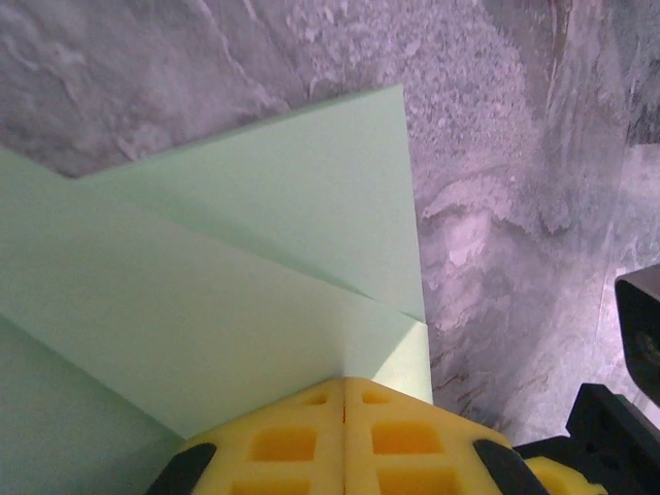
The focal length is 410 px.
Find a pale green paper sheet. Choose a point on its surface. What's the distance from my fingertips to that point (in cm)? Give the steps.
Where the fingertips would meet: at (340, 400), depth: about 9.3 cm
Pale green paper sheet: at (198, 329), depth: about 6.8 cm
Forward = object depth - fingertip depth = 6.8 - 9.3 = -2.5 cm
Right of the fingertips: about -2.4 cm
Down from the fingertips: about -2.1 cm
Straight-line distance = sqrt(forward^2 + right^2 + down^2) = sqrt((-2.5)^2 + (-2.4)^2 + (-2.1)^2) = 4.1 cm
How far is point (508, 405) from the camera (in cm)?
17.7
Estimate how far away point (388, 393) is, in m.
0.08
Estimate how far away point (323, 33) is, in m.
0.07
